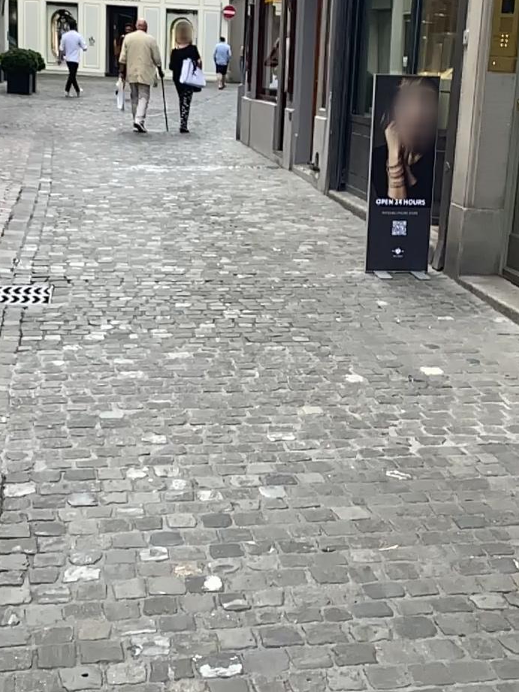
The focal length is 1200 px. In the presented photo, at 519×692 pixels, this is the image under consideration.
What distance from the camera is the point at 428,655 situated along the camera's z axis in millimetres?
2815

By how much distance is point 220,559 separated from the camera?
3308 mm

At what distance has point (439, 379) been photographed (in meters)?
4.95

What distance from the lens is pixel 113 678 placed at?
2677mm

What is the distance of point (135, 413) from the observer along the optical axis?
4.44 metres

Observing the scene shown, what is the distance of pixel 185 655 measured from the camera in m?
2.79

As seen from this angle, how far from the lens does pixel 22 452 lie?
13.2ft

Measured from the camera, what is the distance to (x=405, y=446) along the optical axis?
4.20 meters
